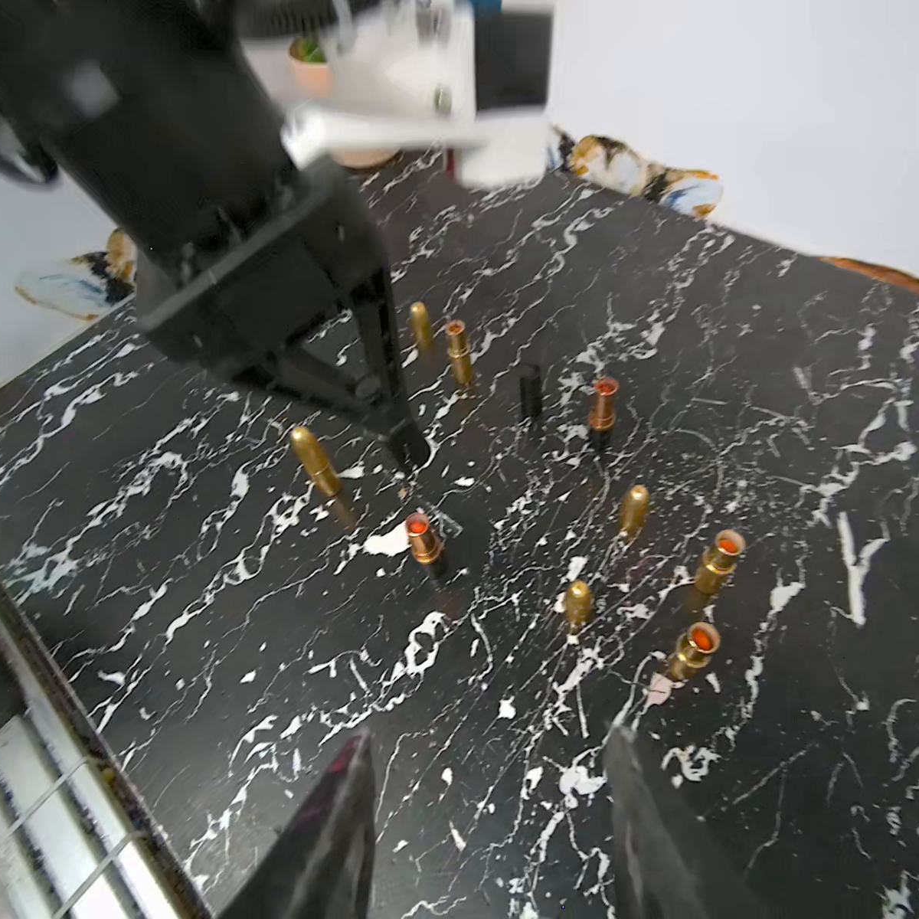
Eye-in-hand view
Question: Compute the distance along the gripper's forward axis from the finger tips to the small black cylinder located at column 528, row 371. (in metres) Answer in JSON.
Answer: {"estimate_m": 0.359}

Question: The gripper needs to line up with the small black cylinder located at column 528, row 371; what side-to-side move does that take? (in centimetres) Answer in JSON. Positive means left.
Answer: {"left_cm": -2.5}

